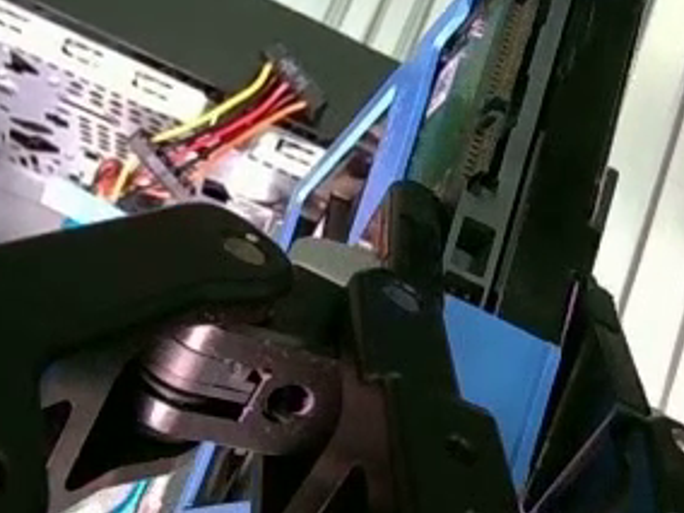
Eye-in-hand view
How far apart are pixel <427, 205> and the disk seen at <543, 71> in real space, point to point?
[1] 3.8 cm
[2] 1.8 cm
[1] 3.8 cm
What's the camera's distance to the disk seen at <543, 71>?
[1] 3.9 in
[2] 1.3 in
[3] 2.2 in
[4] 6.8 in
[4] 6.8 in
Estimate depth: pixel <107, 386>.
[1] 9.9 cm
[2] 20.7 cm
[1] 9.9 cm
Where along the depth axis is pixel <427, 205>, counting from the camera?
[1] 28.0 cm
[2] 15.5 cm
[2] 15.5 cm
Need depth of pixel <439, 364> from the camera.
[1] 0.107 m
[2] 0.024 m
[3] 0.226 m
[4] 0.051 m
[1] 0.107 m
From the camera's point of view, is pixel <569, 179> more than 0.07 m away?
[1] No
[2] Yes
[2] Yes
